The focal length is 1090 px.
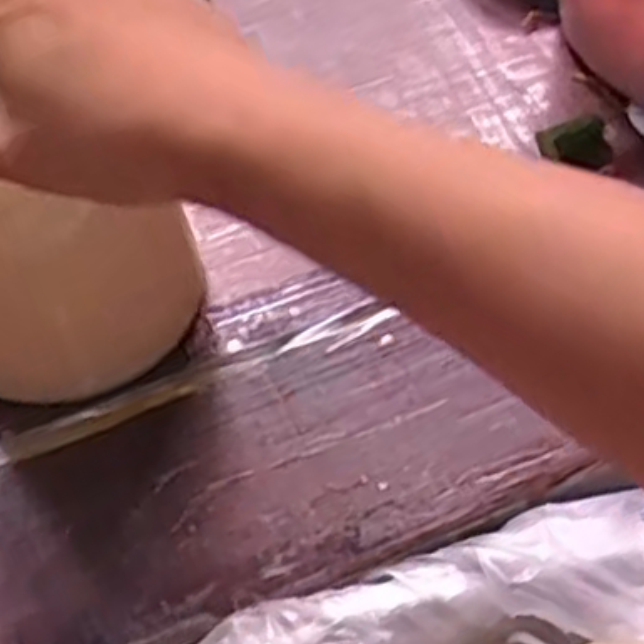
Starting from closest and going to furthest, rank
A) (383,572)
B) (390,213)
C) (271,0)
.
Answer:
(390,213), (383,572), (271,0)

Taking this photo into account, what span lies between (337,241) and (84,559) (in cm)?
26.4

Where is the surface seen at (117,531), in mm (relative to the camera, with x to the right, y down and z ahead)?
(-95, 98, 517)

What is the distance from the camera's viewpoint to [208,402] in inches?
22.07

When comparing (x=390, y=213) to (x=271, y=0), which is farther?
(x=271, y=0)

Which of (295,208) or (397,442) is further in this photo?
(397,442)

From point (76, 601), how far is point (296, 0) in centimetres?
43.4

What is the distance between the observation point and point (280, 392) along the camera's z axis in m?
0.56

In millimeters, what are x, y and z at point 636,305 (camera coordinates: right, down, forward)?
(78, -4, 264)

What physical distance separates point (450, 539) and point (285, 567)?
0.08 meters

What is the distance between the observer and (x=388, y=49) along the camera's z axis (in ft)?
2.32

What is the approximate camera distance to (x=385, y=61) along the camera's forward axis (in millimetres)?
703

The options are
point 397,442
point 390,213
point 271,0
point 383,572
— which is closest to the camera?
point 390,213

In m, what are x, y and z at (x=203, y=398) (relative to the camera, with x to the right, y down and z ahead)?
(-0.060, 0.040, 0.562)

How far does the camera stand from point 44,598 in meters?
0.50

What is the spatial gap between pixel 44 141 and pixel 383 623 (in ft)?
0.82

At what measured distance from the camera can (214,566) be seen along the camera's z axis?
19.72 inches

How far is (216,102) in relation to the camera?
1.027ft

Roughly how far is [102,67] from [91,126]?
0.02 metres

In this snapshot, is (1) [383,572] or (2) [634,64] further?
(2) [634,64]

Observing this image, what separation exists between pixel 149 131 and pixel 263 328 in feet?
0.87

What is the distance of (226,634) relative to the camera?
0.47 m

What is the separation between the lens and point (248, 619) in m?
0.48
